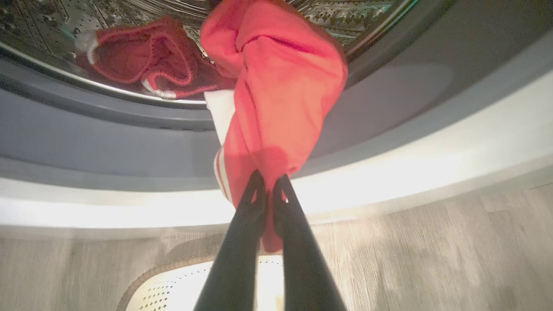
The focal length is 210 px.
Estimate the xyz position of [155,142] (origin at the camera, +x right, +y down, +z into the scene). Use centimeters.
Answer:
(-10.0, -1.8, 17.4)

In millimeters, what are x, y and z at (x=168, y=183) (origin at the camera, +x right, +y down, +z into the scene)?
(-91, 16, 179)

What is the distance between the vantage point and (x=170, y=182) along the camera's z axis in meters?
0.178

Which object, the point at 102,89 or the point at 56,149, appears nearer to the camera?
the point at 56,149

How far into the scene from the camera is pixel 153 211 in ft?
0.795

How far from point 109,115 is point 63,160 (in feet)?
0.157

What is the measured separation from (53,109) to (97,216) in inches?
4.66

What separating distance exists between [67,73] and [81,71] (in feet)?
0.038

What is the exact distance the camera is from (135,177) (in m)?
0.169

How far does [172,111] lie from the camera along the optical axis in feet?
0.608

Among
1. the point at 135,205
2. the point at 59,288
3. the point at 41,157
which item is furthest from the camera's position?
the point at 59,288

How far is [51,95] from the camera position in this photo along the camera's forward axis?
6.45 inches

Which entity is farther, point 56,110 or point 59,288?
point 59,288

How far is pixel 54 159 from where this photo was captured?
0.150m

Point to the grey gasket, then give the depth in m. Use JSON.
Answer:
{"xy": [86, 138], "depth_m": 0.163}

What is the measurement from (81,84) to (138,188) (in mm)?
105

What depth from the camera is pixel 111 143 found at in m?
0.167

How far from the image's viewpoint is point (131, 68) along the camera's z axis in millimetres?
179

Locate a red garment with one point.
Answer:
[276, 95]
